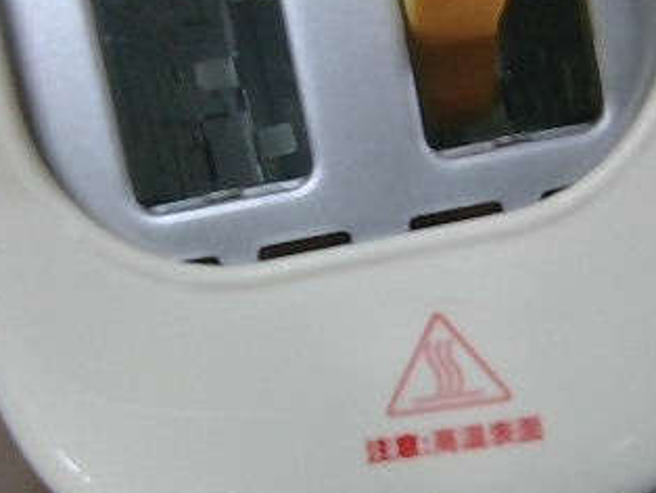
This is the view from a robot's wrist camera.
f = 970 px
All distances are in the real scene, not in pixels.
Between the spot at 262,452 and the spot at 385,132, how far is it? About 1.9 inches
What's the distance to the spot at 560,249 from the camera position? About 5.2 inches
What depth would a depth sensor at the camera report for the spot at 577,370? About 5.2 inches
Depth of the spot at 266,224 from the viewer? About 5.5 inches
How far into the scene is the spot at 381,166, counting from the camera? About 5.4 inches
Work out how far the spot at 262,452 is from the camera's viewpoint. About 5.3 inches
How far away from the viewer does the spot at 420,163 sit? About 5.4 inches
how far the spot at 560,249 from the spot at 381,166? About 1.1 inches
